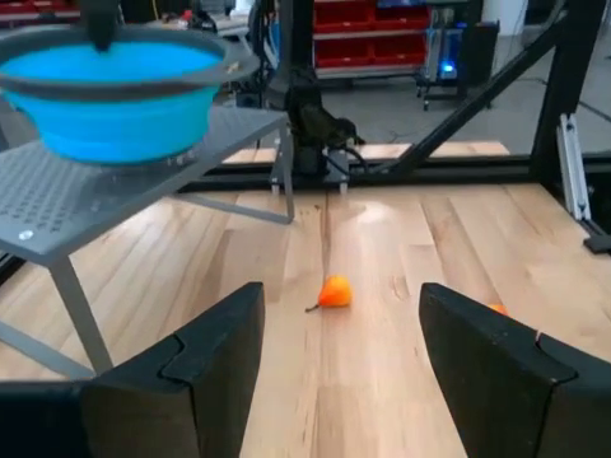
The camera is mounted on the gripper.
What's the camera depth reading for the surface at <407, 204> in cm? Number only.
60.9
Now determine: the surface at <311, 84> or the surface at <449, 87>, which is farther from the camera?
surface at <449, 87>
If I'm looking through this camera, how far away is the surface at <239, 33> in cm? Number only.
334.6
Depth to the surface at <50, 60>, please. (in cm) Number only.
38.3
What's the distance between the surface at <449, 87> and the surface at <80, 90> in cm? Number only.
396.2
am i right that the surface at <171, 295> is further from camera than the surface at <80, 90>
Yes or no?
Yes
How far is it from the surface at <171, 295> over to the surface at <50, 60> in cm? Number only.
26.0
